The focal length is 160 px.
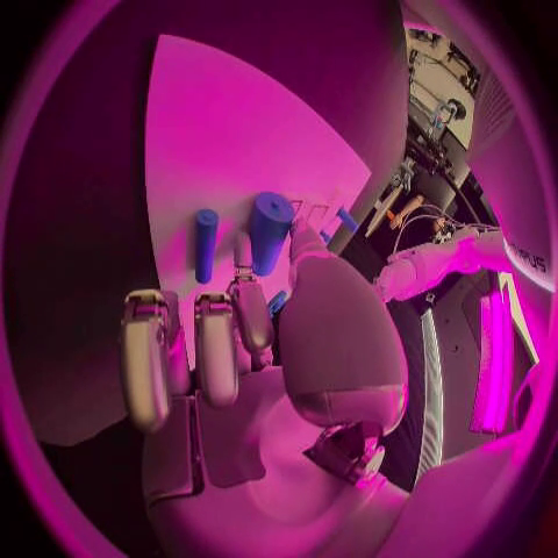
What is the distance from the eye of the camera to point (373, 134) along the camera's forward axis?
182 mm

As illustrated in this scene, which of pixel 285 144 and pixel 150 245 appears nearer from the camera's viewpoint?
pixel 150 245

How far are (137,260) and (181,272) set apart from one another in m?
0.038

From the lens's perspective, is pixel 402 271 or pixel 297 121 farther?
pixel 402 271

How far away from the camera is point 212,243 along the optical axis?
0.097 m

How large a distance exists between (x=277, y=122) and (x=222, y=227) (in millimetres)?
74

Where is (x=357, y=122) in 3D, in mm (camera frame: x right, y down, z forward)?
(98, -150, 138)

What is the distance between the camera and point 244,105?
0.066 m

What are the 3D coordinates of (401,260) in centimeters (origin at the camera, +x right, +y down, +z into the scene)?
(37.0, -4.0, 37.3)

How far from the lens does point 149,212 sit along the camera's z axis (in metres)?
0.068

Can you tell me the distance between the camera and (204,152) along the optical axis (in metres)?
0.071

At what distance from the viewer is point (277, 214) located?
0.117 m

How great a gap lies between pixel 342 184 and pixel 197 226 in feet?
0.727

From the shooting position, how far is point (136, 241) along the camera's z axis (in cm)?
7.3

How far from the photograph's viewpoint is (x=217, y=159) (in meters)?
0.079

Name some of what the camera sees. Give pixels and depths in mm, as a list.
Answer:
- cylinder [270, 230]: 120 mm
- thinner blue peg [206, 242]: 94 mm

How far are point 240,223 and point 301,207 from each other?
66mm

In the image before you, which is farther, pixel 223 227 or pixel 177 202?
pixel 223 227
